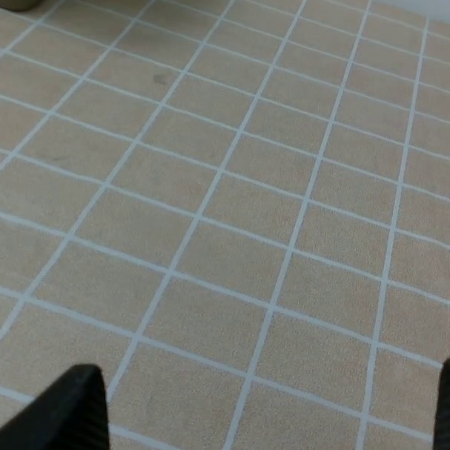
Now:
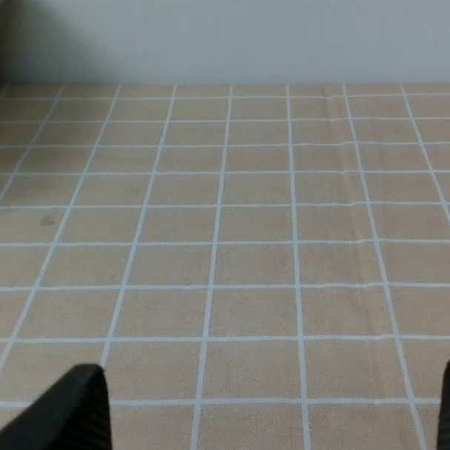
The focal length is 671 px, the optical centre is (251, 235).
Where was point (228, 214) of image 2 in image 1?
[340, 133]
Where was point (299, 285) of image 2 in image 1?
[394, 229]
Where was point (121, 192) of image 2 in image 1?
[238, 74]
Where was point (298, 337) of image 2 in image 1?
[382, 279]
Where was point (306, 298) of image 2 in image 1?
[398, 243]
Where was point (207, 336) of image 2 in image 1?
[293, 247]
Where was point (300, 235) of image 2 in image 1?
[406, 178]
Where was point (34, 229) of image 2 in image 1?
[145, 82]
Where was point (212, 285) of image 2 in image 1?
[308, 198]
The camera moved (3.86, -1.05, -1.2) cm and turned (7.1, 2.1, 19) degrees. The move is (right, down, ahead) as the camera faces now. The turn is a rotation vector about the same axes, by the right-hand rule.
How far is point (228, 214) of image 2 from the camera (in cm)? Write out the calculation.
Match in image 1: (340, 133)
Lens distortion: small
Corrected for the turn = (340, 133) rotated by (-7.1, -2.1, -19) degrees = (291, 197)
Parallax in x = 291 - 228 = 63 px
Pixels from centre = 291 - 251 = 40 px
Depth = (focal length · move right - pixels from centre · move ahead) / parallax = (671 · 3.86 - 40 · (-1.2)) / 63 = (2590.06 - (-48)) / 63 = 2638.06 / 63 = 41.9 cm
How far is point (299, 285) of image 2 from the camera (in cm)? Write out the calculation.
Match in image 1: (394, 229)
Lens distortion: small
Corrected for the turn = (394, 229) rotated by (-7.1, -2.1, -19) degrees = (373, 269)
Parallax in x = 373 - 299 = 74 px
Pixels from centre = 373 - 251 = 122 px
Depth = (focal length · move right - pixels from centre · move ahead) / parallax = (671 · 3.86 - 122 · (-1.2)) / 74 = (2590.06 - (-146.4)) / 74 = 2736.46 / 74 = 37.0 cm
